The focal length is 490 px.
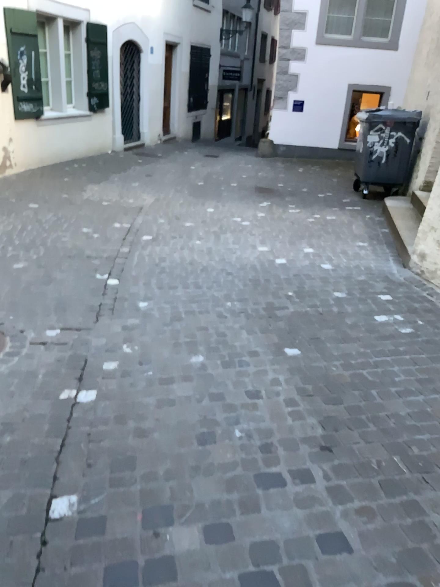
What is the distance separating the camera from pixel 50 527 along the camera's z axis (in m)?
1.64

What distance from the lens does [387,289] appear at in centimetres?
402

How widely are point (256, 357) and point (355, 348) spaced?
0.61m

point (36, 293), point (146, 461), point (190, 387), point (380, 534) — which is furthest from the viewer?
point (36, 293)

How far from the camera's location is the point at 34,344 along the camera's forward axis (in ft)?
9.84

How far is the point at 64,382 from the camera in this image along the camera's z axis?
2576mm

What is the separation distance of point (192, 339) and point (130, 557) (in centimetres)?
168

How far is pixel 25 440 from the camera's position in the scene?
2.09 metres

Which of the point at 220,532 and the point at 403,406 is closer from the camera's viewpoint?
the point at 220,532

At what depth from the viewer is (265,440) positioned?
2105 millimetres

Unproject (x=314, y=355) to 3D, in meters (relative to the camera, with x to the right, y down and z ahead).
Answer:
(0.56, 0.40, 2.88)

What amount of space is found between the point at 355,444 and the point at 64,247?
3.78 meters

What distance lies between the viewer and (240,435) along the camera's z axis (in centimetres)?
214

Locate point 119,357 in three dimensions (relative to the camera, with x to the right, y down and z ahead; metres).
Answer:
(-0.59, 0.41, 2.88)

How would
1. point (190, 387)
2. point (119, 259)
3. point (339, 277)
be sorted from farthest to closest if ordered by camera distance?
point (119, 259) → point (339, 277) → point (190, 387)

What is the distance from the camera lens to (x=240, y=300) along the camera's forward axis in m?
3.77

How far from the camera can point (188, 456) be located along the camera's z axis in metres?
2.01

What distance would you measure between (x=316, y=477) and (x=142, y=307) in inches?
81.6

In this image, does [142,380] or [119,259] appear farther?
[119,259]

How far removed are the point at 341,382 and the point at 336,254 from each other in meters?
2.60

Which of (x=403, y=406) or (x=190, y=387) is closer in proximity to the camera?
(x=403, y=406)

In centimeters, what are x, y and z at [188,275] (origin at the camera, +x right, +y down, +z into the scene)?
(-28, -11, 433)

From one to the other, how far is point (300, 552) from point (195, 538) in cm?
34
